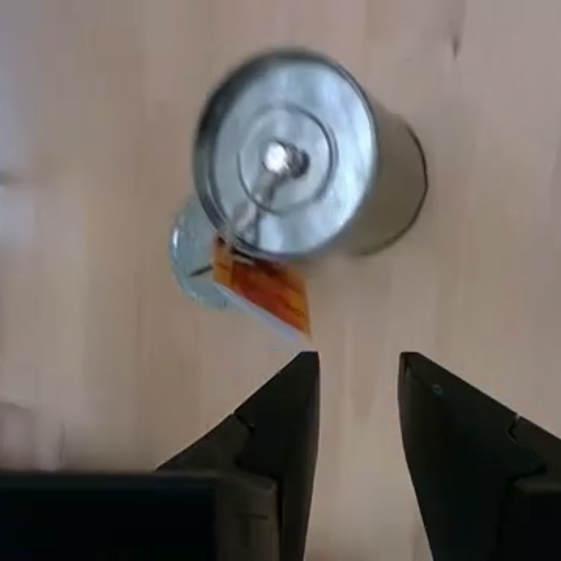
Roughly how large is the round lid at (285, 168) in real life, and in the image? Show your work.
Real size ≈ 7.4 cm
Endpoints: (285, 52), (285, 256)
Apparent size = 256 - 52 = 204 px
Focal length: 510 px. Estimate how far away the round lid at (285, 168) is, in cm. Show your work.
Depth = focal length * real size / apparent size = 510 * 7.4 / 204 = 18.5 cm
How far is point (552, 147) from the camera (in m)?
0.23
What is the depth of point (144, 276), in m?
0.32
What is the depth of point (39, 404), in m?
0.37
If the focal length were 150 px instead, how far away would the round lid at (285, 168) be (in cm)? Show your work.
Depth = focal length * real size / apparent size = 150 * 7.4 / 204 = 5.4 cm
